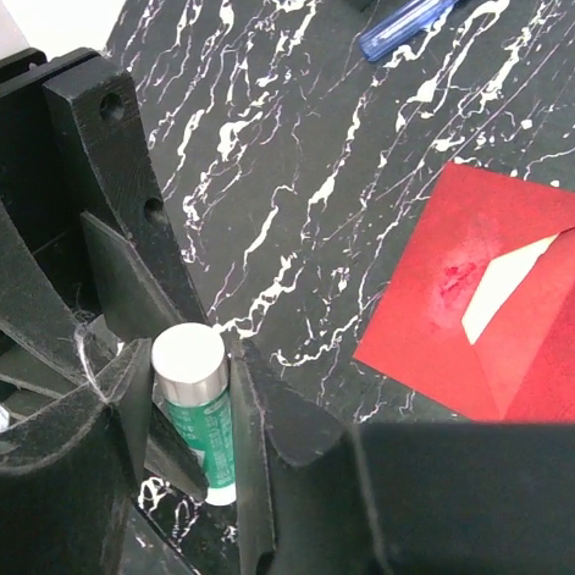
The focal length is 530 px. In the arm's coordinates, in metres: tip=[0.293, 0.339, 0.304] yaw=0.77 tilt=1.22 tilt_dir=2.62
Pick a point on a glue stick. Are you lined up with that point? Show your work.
Glue stick: at (193, 403)
Where the gripper would land if lowered vertically: (189, 350)
Gap right in the image: about 0.005 m
Gap up in the image: about -0.015 m
Image right, in the arm's axes = (cos(yaw), sin(yaw)) = (cos(0.77), sin(0.77)) = (0.718, 0.696)
Image up, in the arm's axes = (-sin(yaw), cos(yaw)) = (-0.696, 0.718)
Move = gap right * image right + gap up * image up = 0.005 * (0.718, 0.696) + (-0.015) * (-0.696, 0.718) = (0.014, -0.007) m
Target = tip + move = (0.293, 0.339) + (0.014, -0.007) = (0.307, 0.332) m
Length of the move = sqrt(0.014^2 + (-0.007)^2) = 0.016 m
Lined up (within 0.02 m)? 0.016 < 0.02, so yes
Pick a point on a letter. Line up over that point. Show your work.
Letter: at (506, 286)
Where the gripper would land if lowered vertically: (189, 350)
Gap right in the image: about 0.049 m
Gap up in the image: about 0.069 m
Image right, in the arm's axes = (cos(yaw), sin(yaw)) = (cos(0.77), sin(0.77)) = (0.718, 0.696)
Image up, in the arm's axes = (-sin(yaw), cos(yaw)) = (-0.696, 0.718)
Move = gap right * image right + gap up * image up = 0.049 * (0.718, 0.696) + 0.069 * (-0.696, 0.718) = (-0.013, 0.084) m
Target = tip + move = (0.293, 0.339) + (-0.013, 0.084) = (0.280, 0.423) m
Length of the move = sqrt((-0.013)^2 + 0.084^2) = 0.085 m
Lined up before moving (within 0.02 m)? 0.085 >= 0.02, so no
